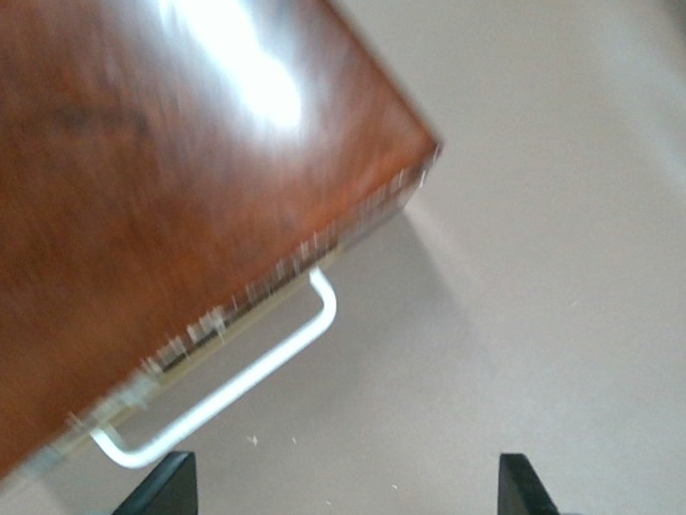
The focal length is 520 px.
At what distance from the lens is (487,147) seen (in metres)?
0.478

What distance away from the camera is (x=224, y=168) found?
26.3 centimetres

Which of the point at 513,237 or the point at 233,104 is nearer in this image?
the point at 233,104

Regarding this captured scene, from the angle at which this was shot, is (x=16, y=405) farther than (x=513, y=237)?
No

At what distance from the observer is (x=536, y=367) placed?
46.3cm

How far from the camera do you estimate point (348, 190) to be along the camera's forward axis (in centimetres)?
26.2

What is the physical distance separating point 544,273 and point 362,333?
17.9cm

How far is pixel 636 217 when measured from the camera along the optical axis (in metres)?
0.472

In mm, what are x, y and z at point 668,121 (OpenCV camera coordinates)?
(312, -131, 477)

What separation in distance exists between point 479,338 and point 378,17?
31.2 centimetres

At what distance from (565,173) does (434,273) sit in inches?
6.18

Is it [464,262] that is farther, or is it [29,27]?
[464,262]

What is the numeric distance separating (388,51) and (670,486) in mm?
488

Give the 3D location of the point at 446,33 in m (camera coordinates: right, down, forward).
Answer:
(0.097, -0.208, 0.485)

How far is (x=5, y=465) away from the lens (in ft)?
0.835

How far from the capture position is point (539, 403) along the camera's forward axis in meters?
0.461

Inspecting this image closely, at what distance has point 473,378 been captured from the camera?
0.463m

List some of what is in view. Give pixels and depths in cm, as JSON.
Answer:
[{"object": "dark reddish-brown box", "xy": [122, 159], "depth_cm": 26.4}]
